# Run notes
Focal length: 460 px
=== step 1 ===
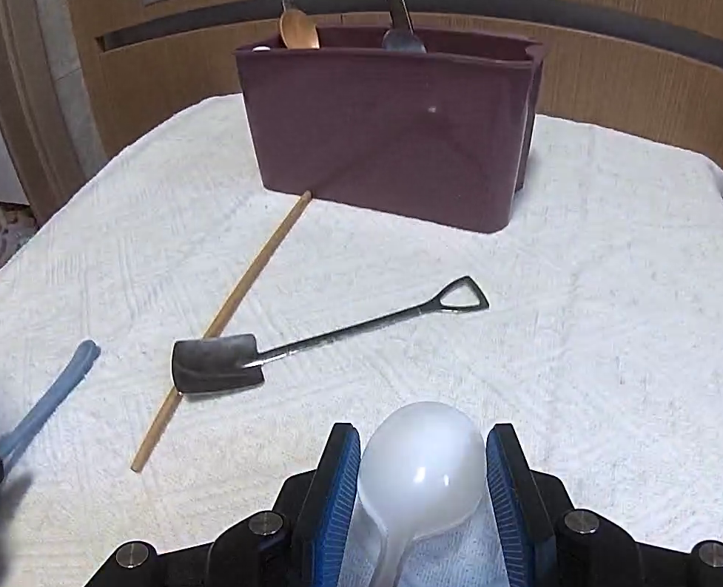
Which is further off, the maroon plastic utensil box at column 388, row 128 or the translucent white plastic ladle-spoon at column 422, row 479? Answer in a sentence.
Between the maroon plastic utensil box at column 388, row 128 and the translucent white plastic ladle-spoon at column 422, row 479, the one lying at greater depth is the maroon plastic utensil box.
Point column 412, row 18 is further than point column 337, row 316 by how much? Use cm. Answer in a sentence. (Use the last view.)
Behind point column 337, row 316, at a greater camera distance, sits point column 412, row 18, by 17.8 cm.
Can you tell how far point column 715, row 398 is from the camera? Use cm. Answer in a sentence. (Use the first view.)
Relative to the camera, point column 715, row 398 sits at a depth of 15.8 cm.
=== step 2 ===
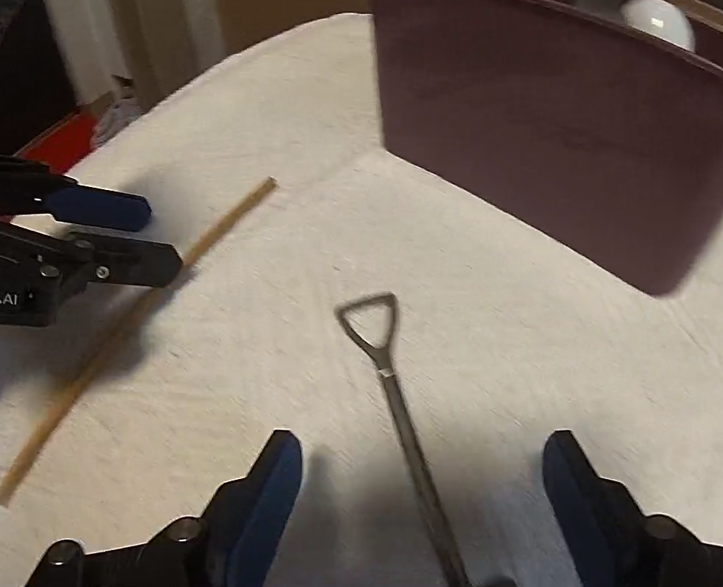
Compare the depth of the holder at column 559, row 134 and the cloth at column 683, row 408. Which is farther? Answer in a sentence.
Between the holder at column 559, row 134 and the cloth at column 683, row 408, the more distant from the lens is the holder.
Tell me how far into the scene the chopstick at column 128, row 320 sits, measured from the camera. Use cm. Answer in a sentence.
Relative to the camera, the chopstick at column 128, row 320 sits at a depth of 18.9 cm.
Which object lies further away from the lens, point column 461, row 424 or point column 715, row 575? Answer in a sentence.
In this photo, of point column 461, row 424 and point column 715, row 575, the more distant one is point column 461, row 424.
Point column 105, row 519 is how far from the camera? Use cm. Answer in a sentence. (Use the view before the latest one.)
The camera sees point column 105, row 519 at a depth of 14.9 cm.
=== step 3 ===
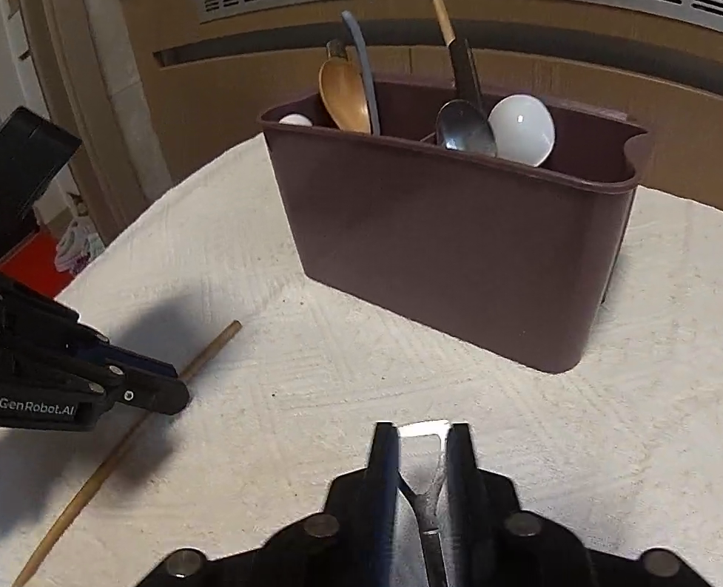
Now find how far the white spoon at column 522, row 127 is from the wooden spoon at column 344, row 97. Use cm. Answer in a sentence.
The distance of the wooden spoon at column 344, row 97 from the white spoon at column 522, row 127 is about 10.7 cm.
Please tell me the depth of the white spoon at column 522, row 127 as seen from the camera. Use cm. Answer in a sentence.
Seen from the camera, the white spoon at column 522, row 127 lies at a depth of 19.7 cm.
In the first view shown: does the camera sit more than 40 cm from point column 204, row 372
Nope
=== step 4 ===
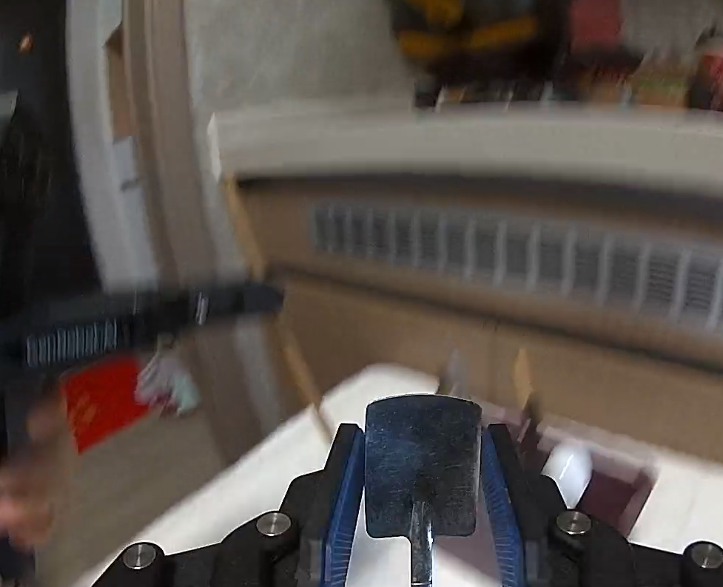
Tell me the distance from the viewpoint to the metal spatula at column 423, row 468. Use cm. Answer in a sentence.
The metal spatula at column 423, row 468 has a depth from the camera of 11.5 cm.
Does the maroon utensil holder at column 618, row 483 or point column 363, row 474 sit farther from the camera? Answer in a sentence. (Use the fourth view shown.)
Of the maroon utensil holder at column 618, row 483 and point column 363, row 474, the one sitting further away is the maroon utensil holder at column 618, row 483.
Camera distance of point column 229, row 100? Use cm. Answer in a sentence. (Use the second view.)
Along the camera's viewing axis, point column 229, row 100 is 31.0 cm out.
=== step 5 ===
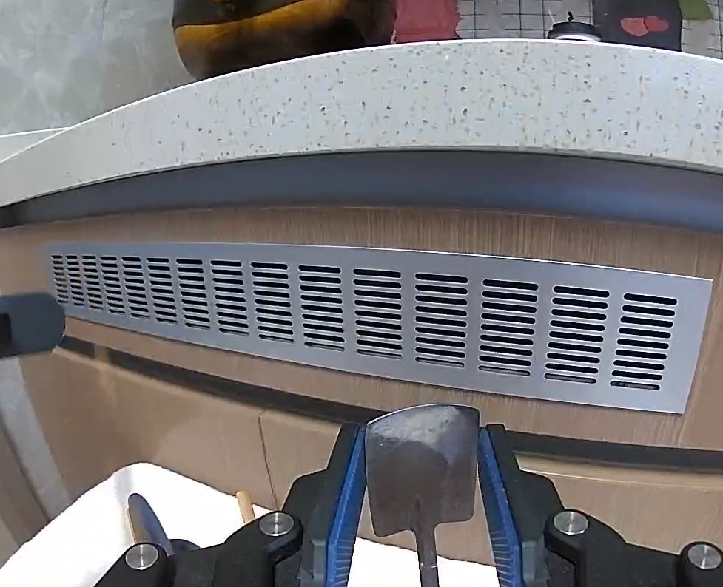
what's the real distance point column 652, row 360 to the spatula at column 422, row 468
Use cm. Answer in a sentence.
As the crow flies, point column 652, row 360 to the spatula at column 422, row 468 is 16.4 cm.
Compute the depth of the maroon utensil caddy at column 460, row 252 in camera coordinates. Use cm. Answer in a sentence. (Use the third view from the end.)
The camera sees the maroon utensil caddy at column 460, row 252 at a depth of 19.2 cm.
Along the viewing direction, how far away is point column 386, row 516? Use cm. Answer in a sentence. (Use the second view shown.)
The distance from the camera to point column 386, row 516 is 12.7 cm.
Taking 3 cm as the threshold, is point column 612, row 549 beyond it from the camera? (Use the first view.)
Yep
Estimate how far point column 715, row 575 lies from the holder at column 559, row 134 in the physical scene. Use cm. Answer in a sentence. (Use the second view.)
A string stretched from the holder at column 559, row 134 to point column 715, row 575 would measure 15.6 cm.
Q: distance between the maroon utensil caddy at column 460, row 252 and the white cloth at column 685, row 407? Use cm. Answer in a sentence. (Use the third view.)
The direct distance between the maroon utensil caddy at column 460, row 252 and the white cloth at column 685, row 407 works out to 13.3 cm.
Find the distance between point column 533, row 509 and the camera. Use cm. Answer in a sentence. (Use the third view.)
The distance between the camera and point column 533, row 509 comes out to 15.6 cm.
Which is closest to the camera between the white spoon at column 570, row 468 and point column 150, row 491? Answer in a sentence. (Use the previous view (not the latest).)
Of the two, the white spoon at column 570, row 468 and point column 150, row 491, the one nearest the camera is the white spoon at column 570, row 468.
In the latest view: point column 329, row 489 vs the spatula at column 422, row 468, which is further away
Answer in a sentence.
For point column 329, row 489 versus the spatula at column 422, row 468, the deeper object is the spatula at column 422, row 468.
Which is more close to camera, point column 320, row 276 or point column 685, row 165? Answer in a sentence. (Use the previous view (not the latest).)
Of point column 320, row 276 and point column 685, row 165, nearest the camera position is point column 685, row 165.
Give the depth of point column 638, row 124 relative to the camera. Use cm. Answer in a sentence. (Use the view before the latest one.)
From the lens, point column 638, row 124 is about 29.8 cm away.
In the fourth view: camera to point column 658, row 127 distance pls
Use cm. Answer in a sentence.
The camera sees point column 658, row 127 at a depth of 28.6 cm.
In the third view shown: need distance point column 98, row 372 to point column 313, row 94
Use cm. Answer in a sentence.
Measured in 3D, the distance from point column 98, row 372 to point column 313, row 94 is 18.6 cm.
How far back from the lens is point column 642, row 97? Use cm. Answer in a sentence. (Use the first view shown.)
Point column 642, row 97 appears at a camera distance of 34.7 cm.
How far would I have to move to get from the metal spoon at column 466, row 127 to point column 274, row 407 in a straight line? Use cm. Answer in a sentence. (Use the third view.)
The vector from the metal spoon at column 466, row 127 to point column 274, row 407 has a length of 16.2 cm.
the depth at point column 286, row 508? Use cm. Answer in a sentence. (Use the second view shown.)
Point column 286, row 508 appears at a camera distance of 10.0 cm.
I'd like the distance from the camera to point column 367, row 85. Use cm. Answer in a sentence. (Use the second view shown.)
Point column 367, row 85 lies at roughly 30.4 cm from the camera.
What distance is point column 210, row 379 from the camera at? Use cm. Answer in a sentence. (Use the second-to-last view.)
In camera coordinates, point column 210, row 379 has a depth of 83.7 cm.
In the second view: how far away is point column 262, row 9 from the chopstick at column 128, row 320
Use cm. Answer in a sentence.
Going straight from the chopstick at column 128, row 320 to point column 262, row 9 covers 55.8 cm.
